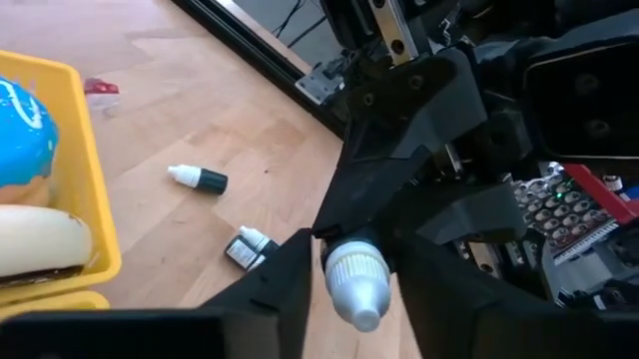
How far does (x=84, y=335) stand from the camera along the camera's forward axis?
0.036m

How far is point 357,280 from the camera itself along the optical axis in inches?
3.35

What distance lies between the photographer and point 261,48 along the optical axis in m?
0.521

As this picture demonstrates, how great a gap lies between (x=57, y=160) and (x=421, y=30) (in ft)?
0.679

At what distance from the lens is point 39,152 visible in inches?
6.22

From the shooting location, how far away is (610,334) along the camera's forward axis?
1.39 inches

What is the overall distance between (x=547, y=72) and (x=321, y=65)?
0.527 metres

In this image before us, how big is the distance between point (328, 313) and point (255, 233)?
3.66 inches

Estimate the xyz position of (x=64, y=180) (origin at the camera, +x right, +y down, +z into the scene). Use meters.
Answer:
(-0.144, -0.001, 0.179)

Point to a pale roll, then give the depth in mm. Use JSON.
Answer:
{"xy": [41, 244], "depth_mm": 120}

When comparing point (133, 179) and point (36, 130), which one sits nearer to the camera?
point (36, 130)

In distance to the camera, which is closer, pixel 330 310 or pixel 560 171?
pixel 330 310

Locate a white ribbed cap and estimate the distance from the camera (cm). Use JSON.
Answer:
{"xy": [355, 281], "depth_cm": 8.5}

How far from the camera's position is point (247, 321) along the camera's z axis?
44mm

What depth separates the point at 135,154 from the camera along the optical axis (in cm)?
26.3

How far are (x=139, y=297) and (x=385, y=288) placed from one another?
17.4 cm

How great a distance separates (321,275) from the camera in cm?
29.7

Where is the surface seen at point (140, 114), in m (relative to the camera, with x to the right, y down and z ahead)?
(-0.167, -0.064, 0.295)

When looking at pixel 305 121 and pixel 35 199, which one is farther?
pixel 305 121
